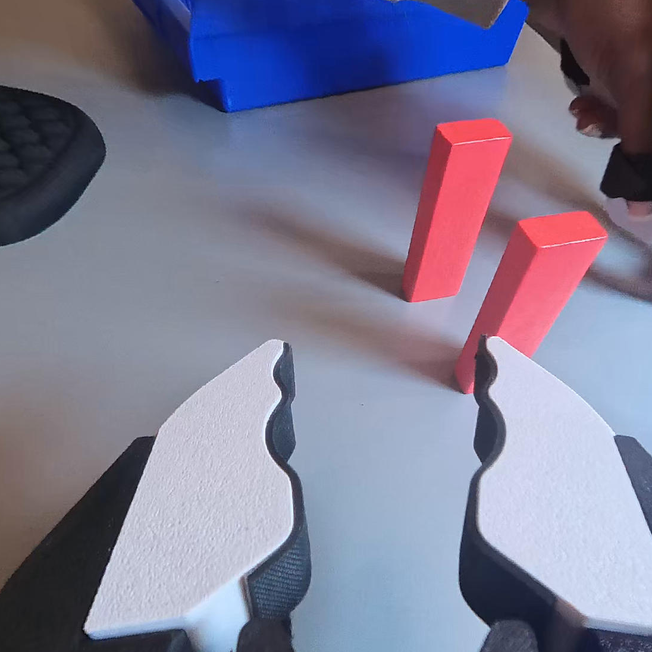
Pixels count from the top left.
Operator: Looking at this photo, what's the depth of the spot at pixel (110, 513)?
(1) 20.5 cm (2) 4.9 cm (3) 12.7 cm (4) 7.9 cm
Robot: 4
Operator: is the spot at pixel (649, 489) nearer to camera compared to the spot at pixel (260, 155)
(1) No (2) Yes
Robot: 2
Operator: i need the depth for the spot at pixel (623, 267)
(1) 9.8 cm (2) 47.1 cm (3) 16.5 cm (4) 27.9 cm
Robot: 4
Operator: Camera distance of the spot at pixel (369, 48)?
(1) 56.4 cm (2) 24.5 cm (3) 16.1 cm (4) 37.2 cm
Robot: 4
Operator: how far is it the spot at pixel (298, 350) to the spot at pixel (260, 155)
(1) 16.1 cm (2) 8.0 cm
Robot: 1
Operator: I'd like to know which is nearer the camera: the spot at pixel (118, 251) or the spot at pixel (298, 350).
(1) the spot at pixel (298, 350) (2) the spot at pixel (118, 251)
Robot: 1
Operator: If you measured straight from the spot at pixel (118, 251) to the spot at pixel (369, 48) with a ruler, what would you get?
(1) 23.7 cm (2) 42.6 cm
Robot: 1
